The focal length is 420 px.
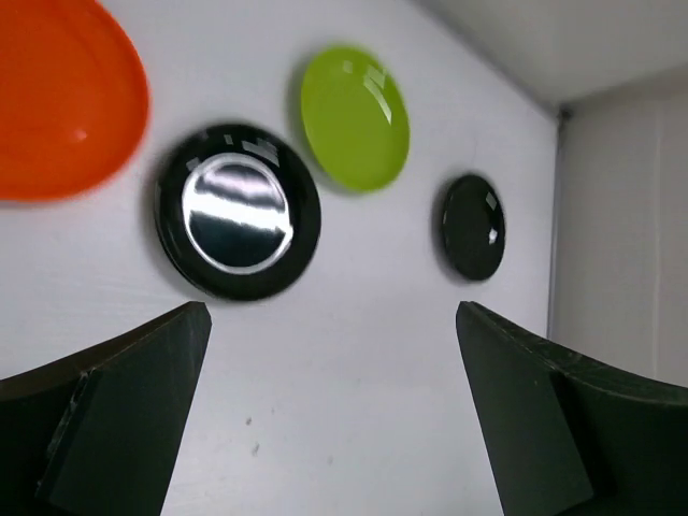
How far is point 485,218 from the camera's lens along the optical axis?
599 mm

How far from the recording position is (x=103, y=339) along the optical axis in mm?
295

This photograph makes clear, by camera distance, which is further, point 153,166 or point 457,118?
point 457,118

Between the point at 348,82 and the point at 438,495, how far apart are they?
0.509 meters

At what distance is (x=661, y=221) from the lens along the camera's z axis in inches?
27.11

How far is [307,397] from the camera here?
407 mm

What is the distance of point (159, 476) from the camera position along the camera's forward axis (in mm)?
112

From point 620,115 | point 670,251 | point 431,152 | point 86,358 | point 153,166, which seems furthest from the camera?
point 620,115

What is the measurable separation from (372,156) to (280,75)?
127 millimetres

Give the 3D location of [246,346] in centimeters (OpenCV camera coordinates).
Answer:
(-8.7, 7.2, 36.6)

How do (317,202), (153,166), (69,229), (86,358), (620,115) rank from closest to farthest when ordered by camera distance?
(86,358) → (69,229) → (153,166) → (317,202) → (620,115)

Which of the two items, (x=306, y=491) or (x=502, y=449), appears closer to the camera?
(x=502, y=449)

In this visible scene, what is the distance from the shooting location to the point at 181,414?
126 millimetres

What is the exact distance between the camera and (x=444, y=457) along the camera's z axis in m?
0.545

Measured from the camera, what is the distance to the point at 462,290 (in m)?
0.576

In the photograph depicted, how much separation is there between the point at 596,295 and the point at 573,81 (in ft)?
1.220

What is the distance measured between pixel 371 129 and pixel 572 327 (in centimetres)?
56.6

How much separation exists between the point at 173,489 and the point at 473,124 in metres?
0.564

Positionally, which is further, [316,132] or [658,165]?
[658,165]

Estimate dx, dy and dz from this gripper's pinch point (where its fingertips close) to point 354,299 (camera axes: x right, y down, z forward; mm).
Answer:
(13, 21, 297)

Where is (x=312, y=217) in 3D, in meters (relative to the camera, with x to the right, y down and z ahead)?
(-0.033, -0.044, 0.397)

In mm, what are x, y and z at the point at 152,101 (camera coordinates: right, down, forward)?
(-148, -123, 317)

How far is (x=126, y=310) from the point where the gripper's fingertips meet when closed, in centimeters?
22.0

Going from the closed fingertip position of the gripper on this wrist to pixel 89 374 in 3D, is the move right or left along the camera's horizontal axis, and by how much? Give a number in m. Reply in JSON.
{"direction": "left", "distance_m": 0.046}

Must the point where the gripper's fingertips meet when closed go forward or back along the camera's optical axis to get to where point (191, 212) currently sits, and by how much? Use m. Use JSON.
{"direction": "forward", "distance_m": 0.181}

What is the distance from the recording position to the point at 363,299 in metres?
0.456

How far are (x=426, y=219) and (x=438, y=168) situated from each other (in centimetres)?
7.3
